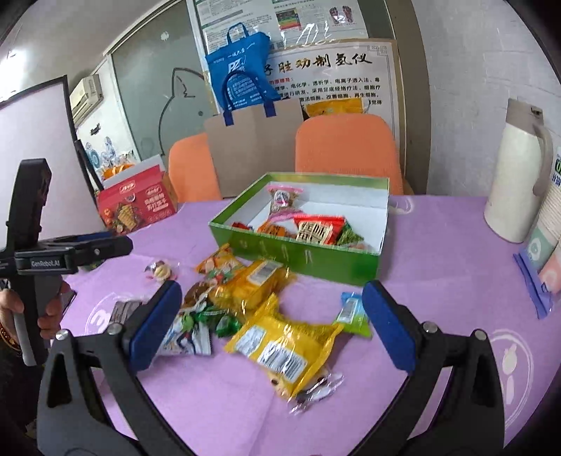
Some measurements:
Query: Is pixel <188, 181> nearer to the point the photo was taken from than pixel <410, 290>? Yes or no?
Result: No
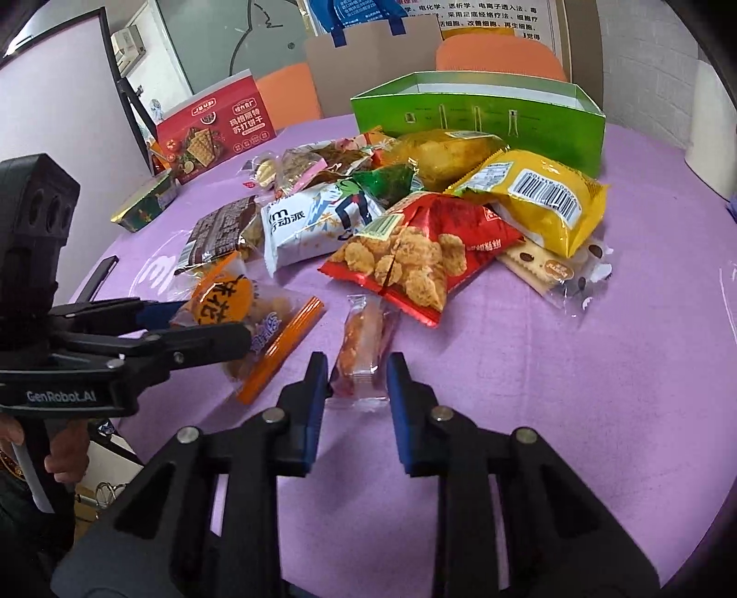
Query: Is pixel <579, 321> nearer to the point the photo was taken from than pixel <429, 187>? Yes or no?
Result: Yes
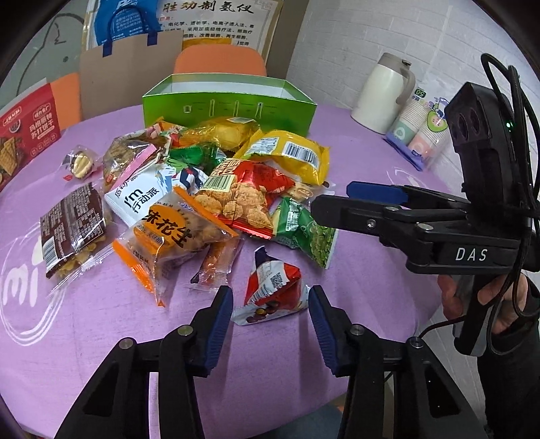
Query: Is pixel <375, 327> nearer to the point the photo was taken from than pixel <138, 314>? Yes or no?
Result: No
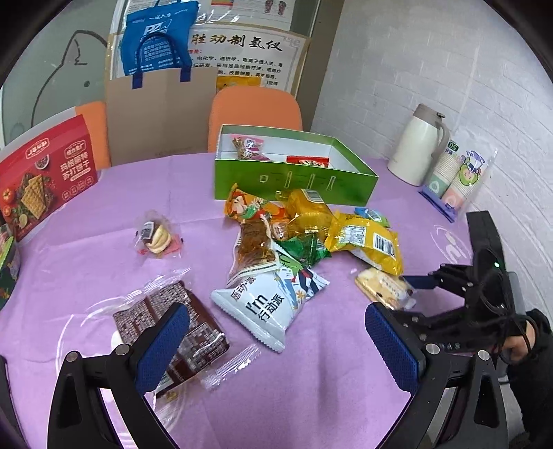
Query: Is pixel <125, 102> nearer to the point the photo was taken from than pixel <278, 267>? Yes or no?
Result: No
